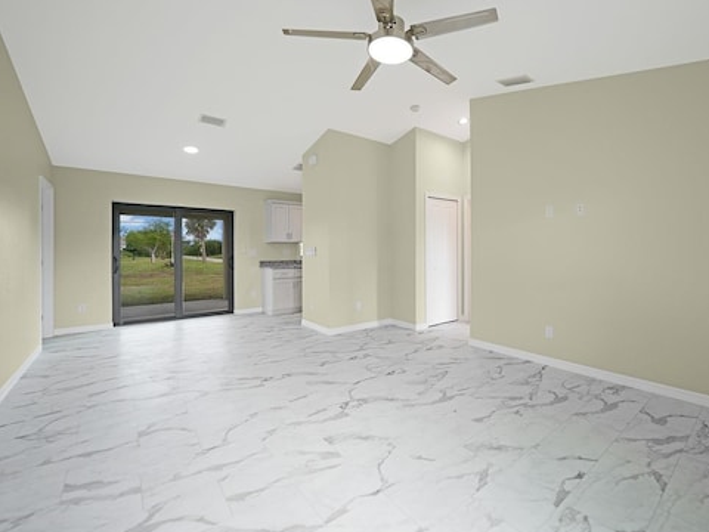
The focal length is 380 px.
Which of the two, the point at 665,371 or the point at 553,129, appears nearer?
the point at 665,371

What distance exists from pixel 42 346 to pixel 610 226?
6517 millimetres

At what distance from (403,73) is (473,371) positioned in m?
3.08

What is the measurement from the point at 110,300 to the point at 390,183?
181 inches

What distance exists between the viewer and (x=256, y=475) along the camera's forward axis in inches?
83.9

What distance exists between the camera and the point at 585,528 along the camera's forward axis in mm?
1556

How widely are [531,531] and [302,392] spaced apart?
81.8 inches

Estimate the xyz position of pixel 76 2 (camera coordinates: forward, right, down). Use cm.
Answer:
(285, -192, -186)

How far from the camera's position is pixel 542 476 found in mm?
1912

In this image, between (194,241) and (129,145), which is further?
(194,241)

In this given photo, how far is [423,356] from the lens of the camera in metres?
4.11

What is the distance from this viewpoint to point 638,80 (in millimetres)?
2855

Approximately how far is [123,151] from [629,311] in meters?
6.33

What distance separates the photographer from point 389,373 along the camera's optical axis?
3.65 m

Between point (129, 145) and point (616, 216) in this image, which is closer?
point (616, 216)

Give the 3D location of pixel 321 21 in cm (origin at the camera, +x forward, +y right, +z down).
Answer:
(297, -24, -195)

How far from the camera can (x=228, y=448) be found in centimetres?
243

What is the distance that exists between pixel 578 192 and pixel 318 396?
2.98 m

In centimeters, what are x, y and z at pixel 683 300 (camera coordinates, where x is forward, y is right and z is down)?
(268, 262, 28)

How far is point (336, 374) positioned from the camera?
3683 mm

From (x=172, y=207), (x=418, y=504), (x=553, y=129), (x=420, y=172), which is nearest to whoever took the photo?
(x=418, y=504)

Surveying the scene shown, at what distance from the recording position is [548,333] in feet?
11.8

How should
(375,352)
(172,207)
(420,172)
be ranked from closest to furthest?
(375,352) → (420,172) → (172,207)
